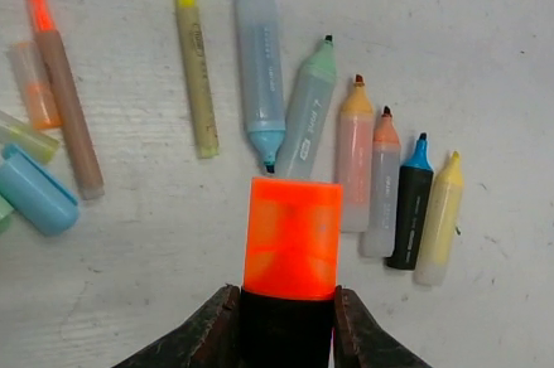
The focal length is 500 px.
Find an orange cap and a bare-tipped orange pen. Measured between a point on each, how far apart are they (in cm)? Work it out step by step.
Orange cap: at (294, 214), depth ≈ 13.4 cm
Bare-tipped orange pen: at (47, 37), depth ≈ 23.2 cm
Difference in the image plane ≈ 14.9 cm
Depth difference = 23.2 - 13.4 = 9.8 cm
Distance = √(difference in the image plane² + depth difference²) = √(14.9² + 9.8²) = 17.8 cm
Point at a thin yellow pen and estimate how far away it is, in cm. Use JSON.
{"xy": [187, 11], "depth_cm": 26.4}
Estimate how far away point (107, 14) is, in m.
0.252
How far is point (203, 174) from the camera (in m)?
0.286
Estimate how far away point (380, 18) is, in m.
0.339
